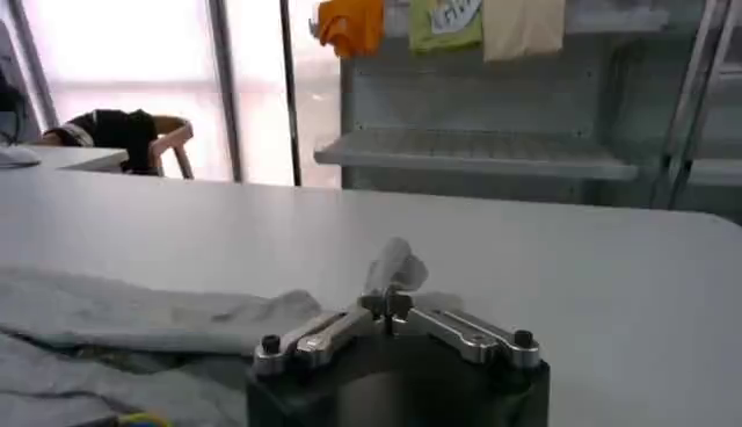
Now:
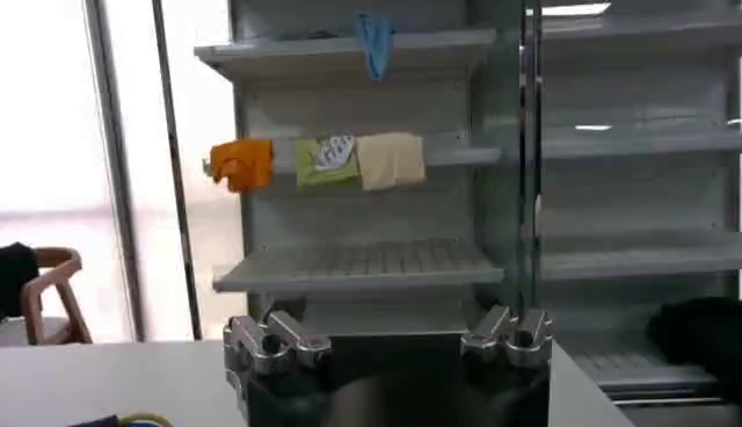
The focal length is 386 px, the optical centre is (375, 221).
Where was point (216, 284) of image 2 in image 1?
[317, 155]
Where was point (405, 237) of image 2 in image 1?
[514, 127]
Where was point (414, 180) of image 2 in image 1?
[547, 50]
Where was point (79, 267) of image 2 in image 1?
[191, 134]
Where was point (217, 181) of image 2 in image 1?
[323, 45]
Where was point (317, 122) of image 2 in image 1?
out of view
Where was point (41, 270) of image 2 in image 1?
[159, 135]
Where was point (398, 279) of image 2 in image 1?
[508, 165]
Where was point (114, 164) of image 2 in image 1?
[217, 33]
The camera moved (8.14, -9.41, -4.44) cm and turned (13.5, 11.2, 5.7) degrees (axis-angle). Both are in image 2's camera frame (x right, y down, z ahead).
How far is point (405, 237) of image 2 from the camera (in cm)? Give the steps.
Same point in image 1: (514, 127)
Lens distortion: small
Corrected for the turn = (514, 127) rotated by (-13.5, -11.2, -5.7) degrees = (426, 213)
Parallax in y = 213 − 237 = -24 px
Pixels from centre = 213 − 221 = -8 px
Depth = (focal length × move down − pixels from centre × move ahead) / parallax = (386 × (-9.41) − (-8) × (-4.44)) / (-24) = (-3632.26 − 35.52) / (-24) = -3667.78 / (-24) = 152.8 cm
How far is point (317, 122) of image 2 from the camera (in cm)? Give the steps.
Same point in image 1: out of view, so can't triangulate
Estimated depth ≈ 151.1 cm
